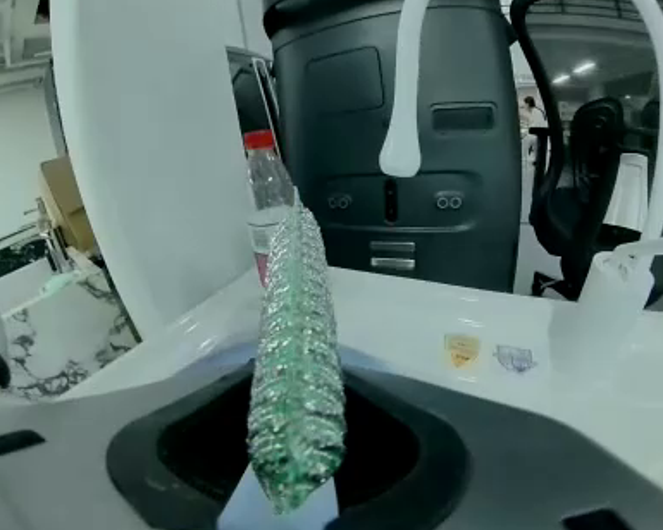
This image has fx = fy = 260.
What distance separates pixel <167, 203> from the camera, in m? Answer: 0.313 m
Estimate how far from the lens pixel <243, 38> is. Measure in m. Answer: 1.211 m
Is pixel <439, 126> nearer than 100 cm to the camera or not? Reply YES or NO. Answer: YES
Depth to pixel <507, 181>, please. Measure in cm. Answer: 46.6 cm
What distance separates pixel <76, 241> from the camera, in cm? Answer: 88.0 cm
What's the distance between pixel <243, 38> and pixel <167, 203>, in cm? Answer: 163.6 cm
